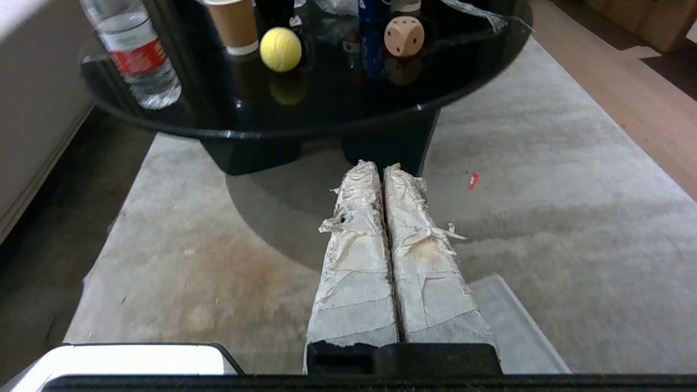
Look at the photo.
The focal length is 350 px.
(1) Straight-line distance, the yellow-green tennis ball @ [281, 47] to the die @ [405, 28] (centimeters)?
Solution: From the yellow-green tennis ball @ [281, 47] to the die @ [405, 28] it is 20 cm.
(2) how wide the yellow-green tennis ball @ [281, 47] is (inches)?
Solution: The width across the yellow-green tennis ball @ [281, 47] works out to 3 in.
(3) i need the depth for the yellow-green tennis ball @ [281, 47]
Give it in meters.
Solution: The camera sees the yellow-green tennis ball @ [281, 47] at a depth of 0.55 m.
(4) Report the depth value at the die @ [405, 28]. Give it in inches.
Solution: The die @ [405, 28] sits 22 in from the camera.
